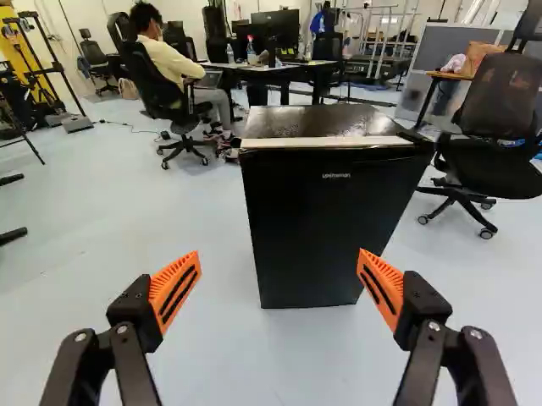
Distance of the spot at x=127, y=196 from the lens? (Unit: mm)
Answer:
1712mm.
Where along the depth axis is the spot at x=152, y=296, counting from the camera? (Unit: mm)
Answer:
122mm.
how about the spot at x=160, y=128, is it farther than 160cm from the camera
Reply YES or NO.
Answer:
YES.
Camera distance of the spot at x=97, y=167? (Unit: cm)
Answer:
213.3cm.
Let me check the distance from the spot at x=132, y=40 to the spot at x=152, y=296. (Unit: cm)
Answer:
195.5cm.
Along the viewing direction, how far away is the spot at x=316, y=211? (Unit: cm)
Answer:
58.3cm.
